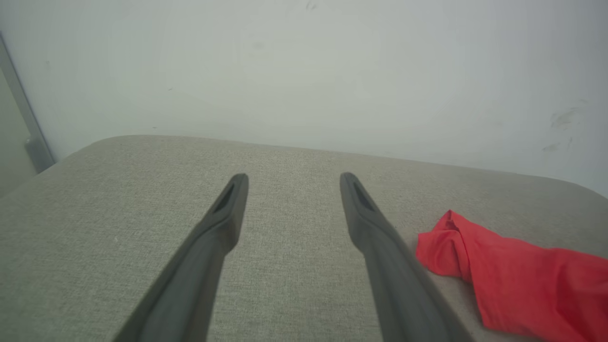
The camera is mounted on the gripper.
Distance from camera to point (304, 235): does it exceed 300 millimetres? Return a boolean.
False
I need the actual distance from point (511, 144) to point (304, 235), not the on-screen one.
About 71.5 centimetres.
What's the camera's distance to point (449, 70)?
I'd say 53.8 centimetres.
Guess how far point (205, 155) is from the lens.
39.2 centimetres or so.
